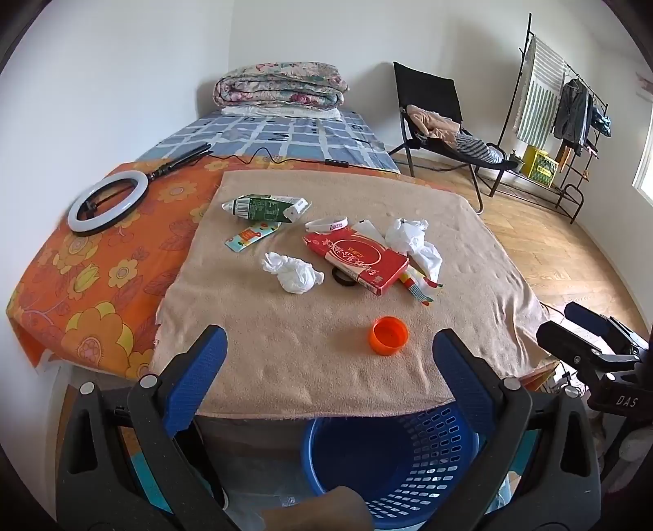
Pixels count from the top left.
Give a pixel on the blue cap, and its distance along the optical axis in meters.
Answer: There isn't a blue cap in this view.
Does the gap between the lens and the green carton located at (x=265, y=209) exceed 0.7 metres? Answer yes or no.
Answer: No
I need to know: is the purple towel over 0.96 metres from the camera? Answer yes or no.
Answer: I don't see a purple towel.
Say which is nearer to the lens: the black chair or the spot at pixel (x=215, y=195). Tell me briefly.
Answer: Closer: the spot at pixel (x=215, y=195)
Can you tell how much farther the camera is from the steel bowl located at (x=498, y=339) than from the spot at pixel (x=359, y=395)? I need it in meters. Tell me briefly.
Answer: I can't spot any steel bowl.
How far is the folded quilt from me, looking through this camera? I need it in meters. Tell me briefly.
Answer: Close to 1.112 metres.
Point to the orange cap, then give the depth in meters.
Answer: (x=388, y=336), 0.305 metres
